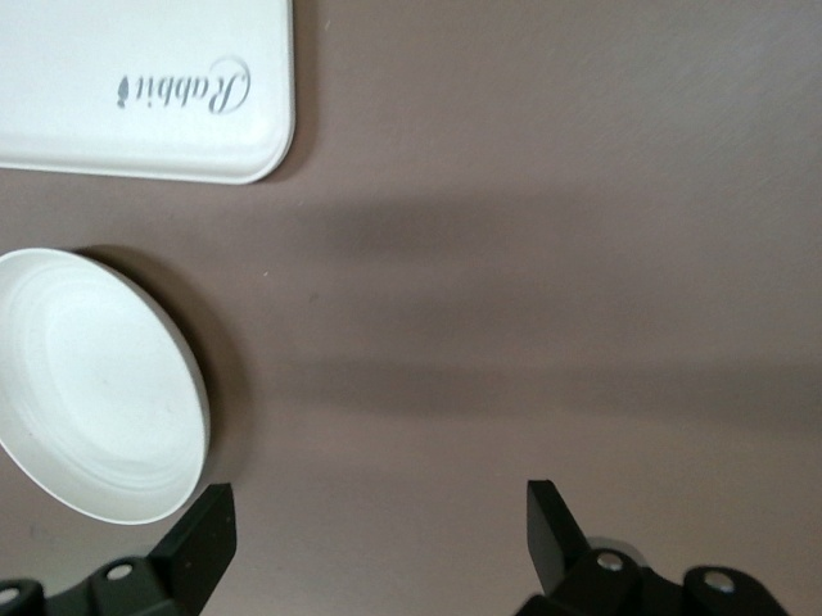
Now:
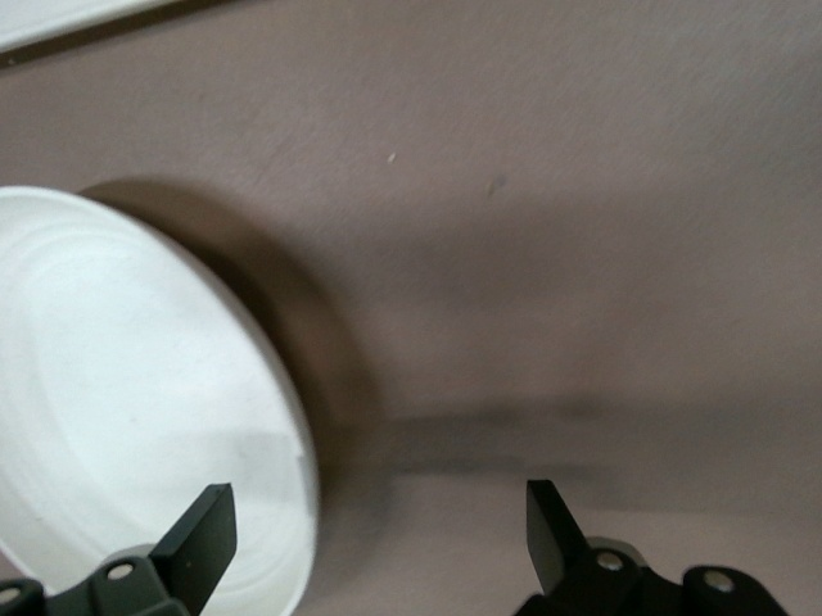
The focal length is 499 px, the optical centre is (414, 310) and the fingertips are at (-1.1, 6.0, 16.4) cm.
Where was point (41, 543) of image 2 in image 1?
[30, 449]
